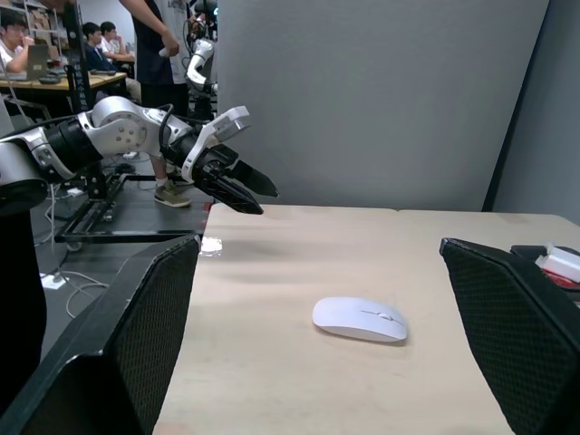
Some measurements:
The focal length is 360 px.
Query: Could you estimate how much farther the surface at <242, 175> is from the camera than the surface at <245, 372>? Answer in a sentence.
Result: Behind the surface at <245, 372>, at a greater camera distance, sits the surface at <242, 175>, by 6.5 in.
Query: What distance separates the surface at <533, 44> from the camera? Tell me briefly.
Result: The depth of the surface at <533, 44> is 29.2 in.
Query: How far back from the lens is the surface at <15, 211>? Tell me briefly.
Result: The surface at <15, 211> is at a depth of 15.1 in.
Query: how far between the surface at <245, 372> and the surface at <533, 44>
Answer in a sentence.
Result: A straight line from the surface at <245, 372> to the surface at <533, 44> would be 33.8 in long.
